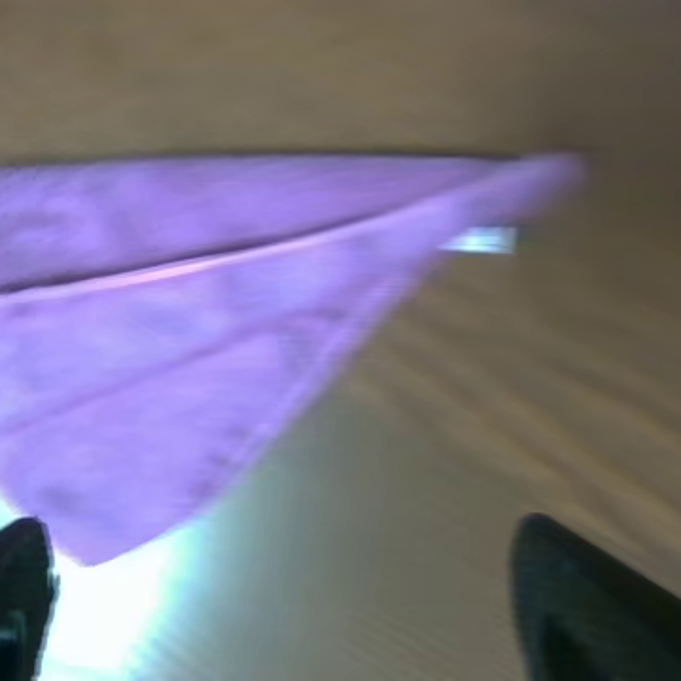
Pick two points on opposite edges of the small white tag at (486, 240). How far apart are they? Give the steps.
Actual size: about 2.4 cm
Endpoints: (454, 240), (515, 240)
Size in the image = 515 - 454 = 61 px
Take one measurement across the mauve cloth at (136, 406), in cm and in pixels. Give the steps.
Actual size: about 17.1 cm
Endpoints: (120, 161), (145, 541)
Size in the image = sqrt((145 - 120)^2 + (541 - 161)^2) = 381 px
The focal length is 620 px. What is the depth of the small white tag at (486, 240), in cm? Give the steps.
Depth = focal length * actual size / size in the image = 620 * 2.4 / 61 = 24.4 cm
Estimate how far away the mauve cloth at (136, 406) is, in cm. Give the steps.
Depth = focal length * actual size / size in the image = 620 * 17.1 / 381 = 27.8 cm
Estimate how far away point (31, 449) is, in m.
0.286
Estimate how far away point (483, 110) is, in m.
0.244
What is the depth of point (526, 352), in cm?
25.0
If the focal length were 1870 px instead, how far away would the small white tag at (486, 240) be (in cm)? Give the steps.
Depth = focal length * actual size / size in the image = 1870 * 2.4 / 61 = 73.6 cm
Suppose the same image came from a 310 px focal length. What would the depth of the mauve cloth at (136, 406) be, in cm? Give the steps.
Depth = focal length * actual size / size in the image = 310 * 17.1 / 381 = 13.9 cm
